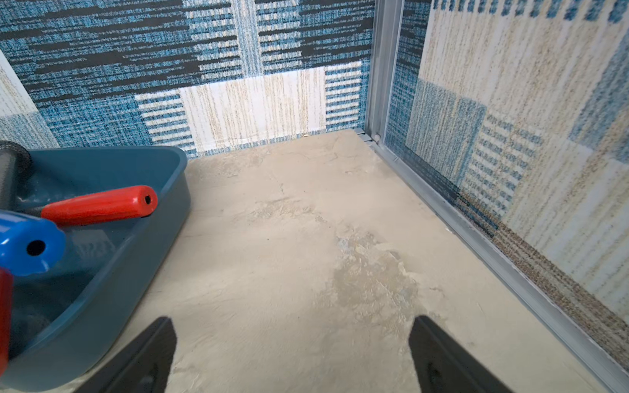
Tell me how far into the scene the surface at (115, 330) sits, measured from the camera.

Roughly 197 mm

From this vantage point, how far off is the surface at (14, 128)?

Roughly 365 mm

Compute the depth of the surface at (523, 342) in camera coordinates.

Roughly 220 mm

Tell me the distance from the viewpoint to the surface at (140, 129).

Roughly 425 mm

